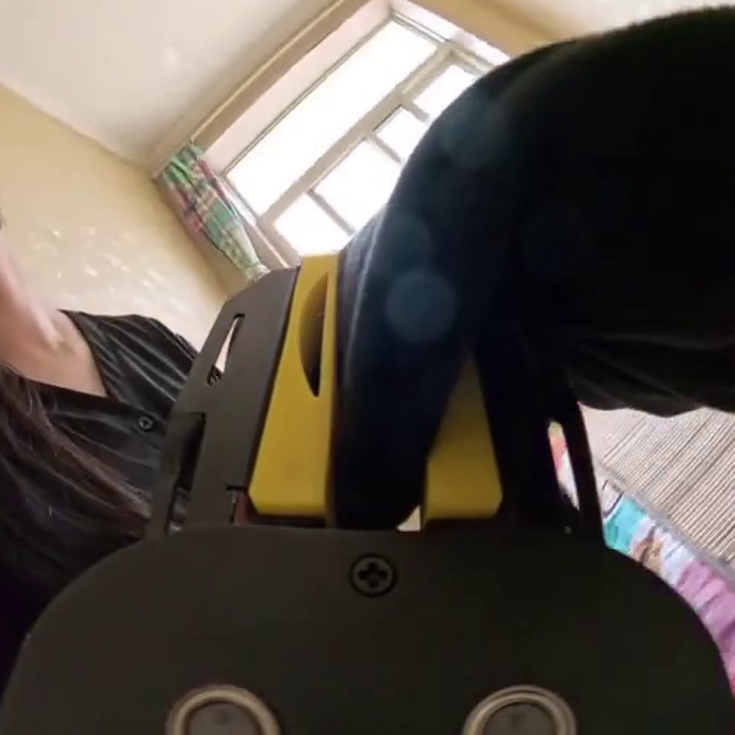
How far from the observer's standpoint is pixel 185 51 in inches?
61.60

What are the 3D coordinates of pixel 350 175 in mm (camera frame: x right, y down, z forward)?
(-94, -1032, 2008)

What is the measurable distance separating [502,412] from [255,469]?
0.046 metres

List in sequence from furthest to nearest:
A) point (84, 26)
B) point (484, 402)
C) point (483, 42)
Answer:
point (483, 42), point (84, 26), point (484, 402)

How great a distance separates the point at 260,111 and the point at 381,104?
712 mm

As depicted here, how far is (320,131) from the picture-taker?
2.009 metres

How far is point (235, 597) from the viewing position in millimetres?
50

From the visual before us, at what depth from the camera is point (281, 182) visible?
2.082m

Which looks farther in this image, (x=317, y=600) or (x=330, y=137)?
(x=330, y=137)

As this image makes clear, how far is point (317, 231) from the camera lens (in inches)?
81.76

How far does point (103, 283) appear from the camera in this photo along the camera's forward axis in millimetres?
1312

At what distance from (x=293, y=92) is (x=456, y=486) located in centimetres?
252.8

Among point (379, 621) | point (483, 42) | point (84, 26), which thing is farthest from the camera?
point (483, 42)

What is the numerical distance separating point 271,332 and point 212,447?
2.9cm

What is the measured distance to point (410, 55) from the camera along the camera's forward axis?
185.8 centimetres

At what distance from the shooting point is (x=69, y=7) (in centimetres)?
102.0

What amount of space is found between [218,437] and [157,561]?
1.03 inches

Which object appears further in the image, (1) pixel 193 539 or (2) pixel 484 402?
(2) pixel 484 402

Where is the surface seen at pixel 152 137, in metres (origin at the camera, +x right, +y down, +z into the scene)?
(-1.294, -1.271, 1.897)

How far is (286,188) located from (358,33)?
42.35 inches

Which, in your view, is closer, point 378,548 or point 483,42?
point 378,548

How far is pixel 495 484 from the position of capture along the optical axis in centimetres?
6.8

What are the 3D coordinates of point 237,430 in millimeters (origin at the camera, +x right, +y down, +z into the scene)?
(-24, 12, 74)
